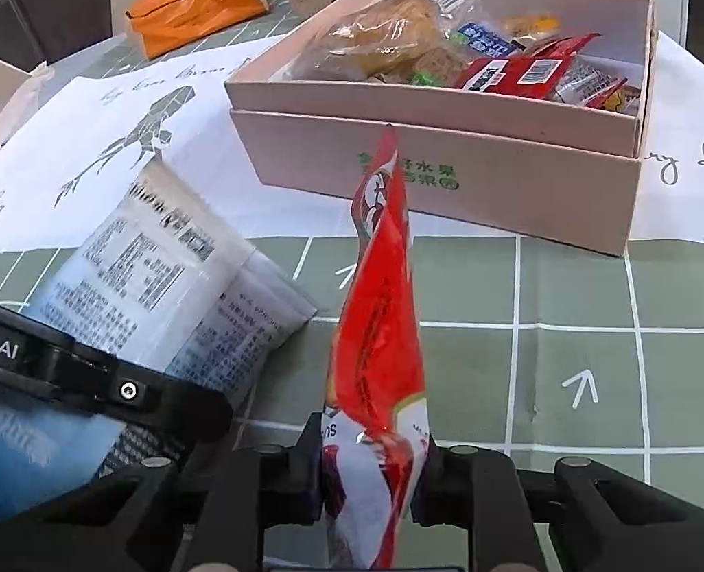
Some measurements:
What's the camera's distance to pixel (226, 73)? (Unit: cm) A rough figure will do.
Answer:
43 centimetres
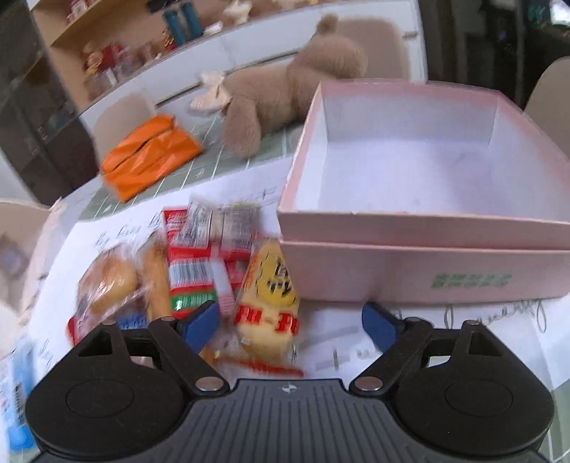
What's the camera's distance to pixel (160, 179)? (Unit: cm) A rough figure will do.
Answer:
38 centimetres
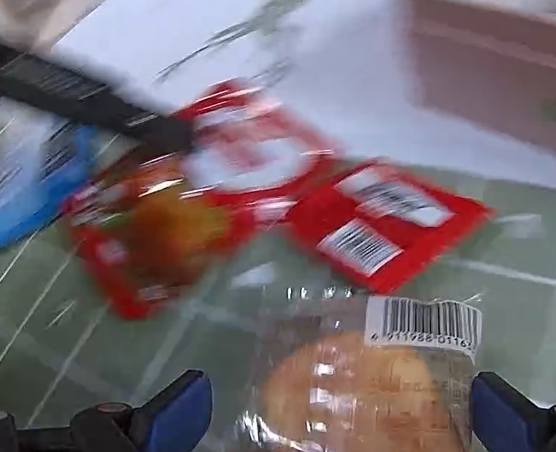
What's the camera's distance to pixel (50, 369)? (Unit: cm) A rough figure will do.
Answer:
24 centimetres
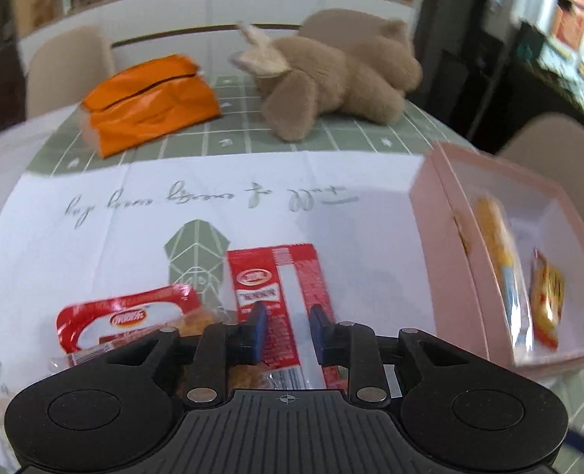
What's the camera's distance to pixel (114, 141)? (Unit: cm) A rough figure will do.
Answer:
26 centimetres
